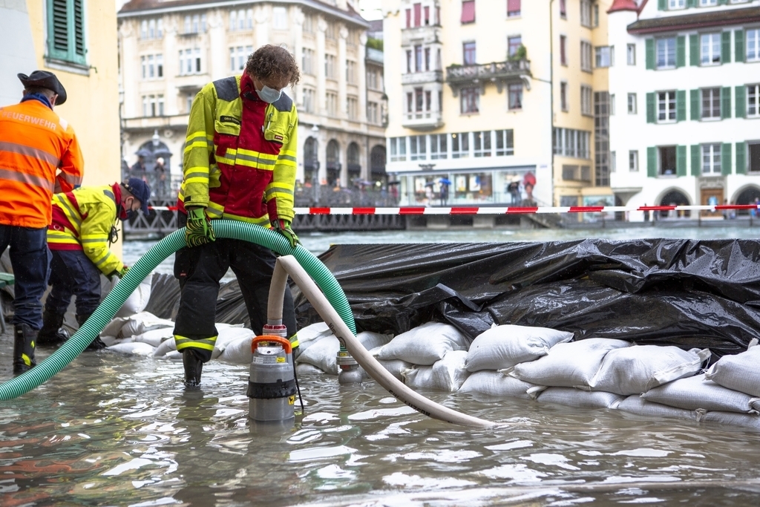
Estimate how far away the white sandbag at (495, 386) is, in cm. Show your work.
Endpoints: (465, 380), (531, 387)
Actual span ≈ 30.4 cm
Apparent span = √((531 - 465)² + (387 - 380)²) = 66 px
Focal length ≈ 900 px
Distance from the camera = focal length × actual span / apparent span = 900 × 30.4 / 66 = 414.5 cm
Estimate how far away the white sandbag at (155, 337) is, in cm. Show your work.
Endpoints: (131, 339), (172, 331)
Actual span ≈ 27.4 cm
Apparent span = √((172 - 131)² + (339 - 331)²) = 42 px
Distance from the camera = focal length × actual span / apparent span = 900 × 27.4 / 42 = 587.1 cm
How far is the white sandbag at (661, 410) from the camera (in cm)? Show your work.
Endpoints: (620, 401), (696, 420)
Actual span ≈ 31.6 cm
Apparent span = √((696 - 620)² + (420 - 401)²) = 78 px
Distance from the camera = focal length × actual span / apparent span = 900 × 31.6 / 78 = 364.6 cm
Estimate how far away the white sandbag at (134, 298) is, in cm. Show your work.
Endpoints: (117, 277), (117, 317)
Actual span ≈ 29.7 cm
Apparent span = 317 - 277 = 40 px
Distance from the camera = focal length × actual span / apparent span = 900 × 29.7 / 40 = 668.2 cm
